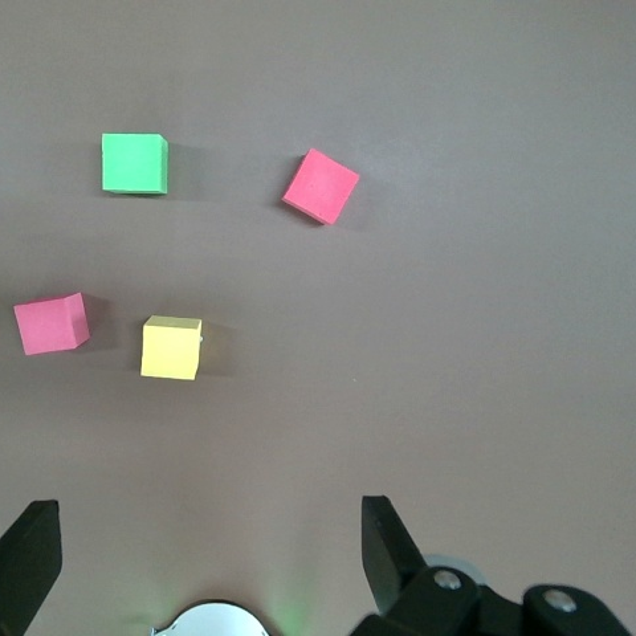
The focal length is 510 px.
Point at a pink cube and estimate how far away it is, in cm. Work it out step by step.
Position in the image: (323, 184)
Opposite edges: (307, 213), (335, 161)
Span in the image = sqrt((335 - 307)^2 + (213 - 161)^2) = 59 px
Physical span: about 6.1 cm
Depth = focal length * physical span / span in the image = 510 * 6.1 / 59 = 52.7 cm
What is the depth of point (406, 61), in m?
0.575
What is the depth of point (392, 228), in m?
0.612
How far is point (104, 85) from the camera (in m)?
0.587
